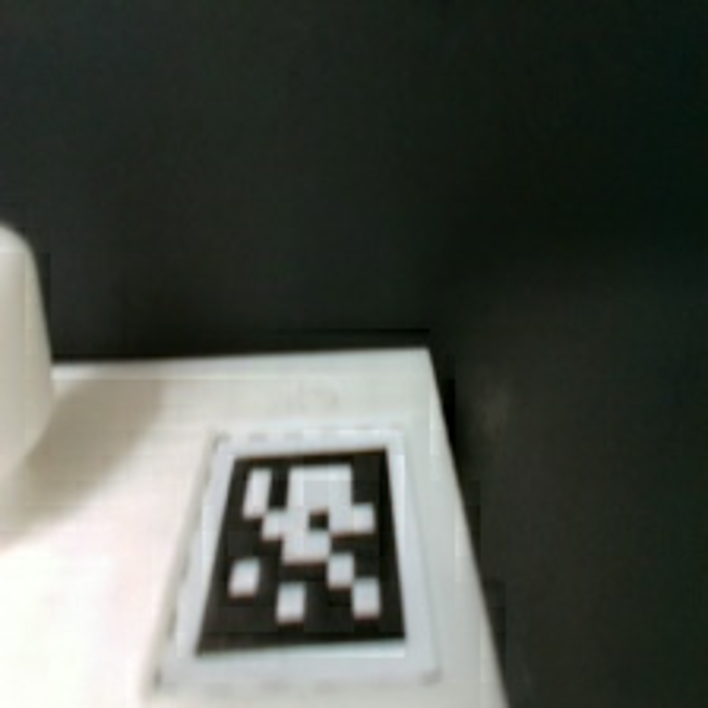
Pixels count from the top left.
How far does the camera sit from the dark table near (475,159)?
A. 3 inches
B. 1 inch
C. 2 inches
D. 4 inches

A

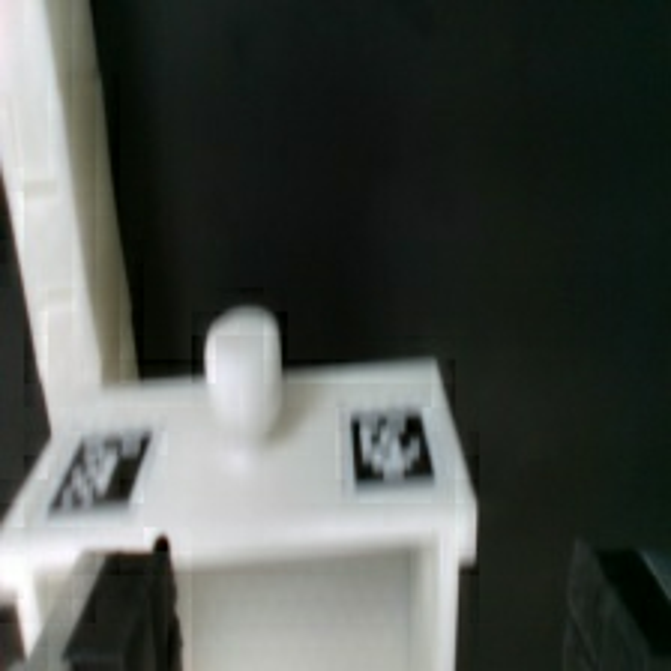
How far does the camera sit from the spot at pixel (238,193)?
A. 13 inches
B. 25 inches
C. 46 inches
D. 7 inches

D

